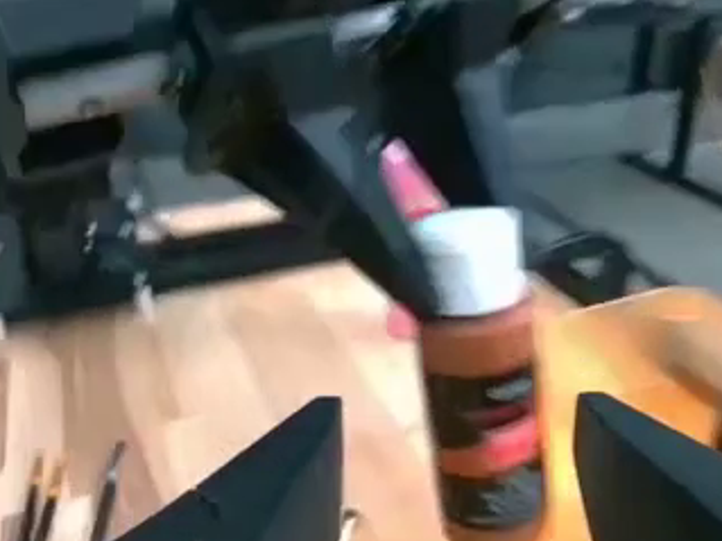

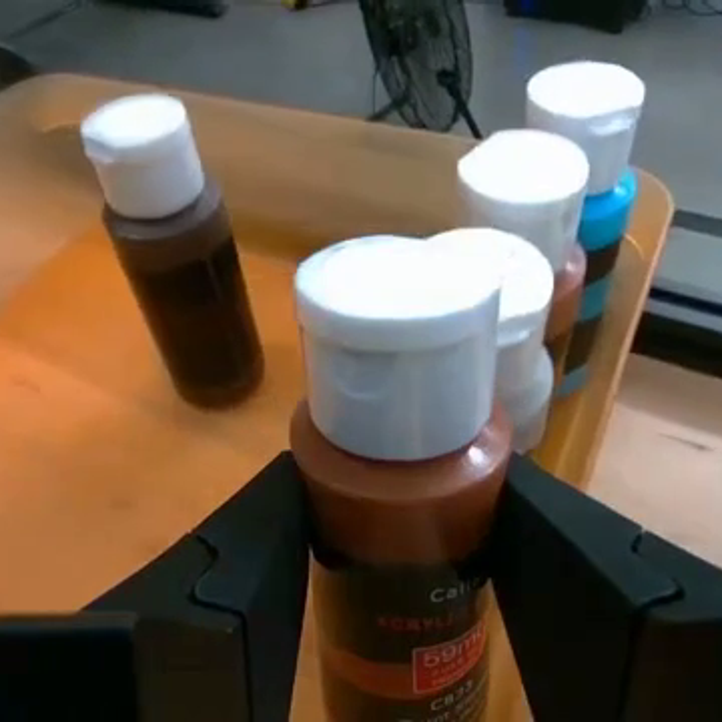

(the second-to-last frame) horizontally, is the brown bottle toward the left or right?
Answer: right
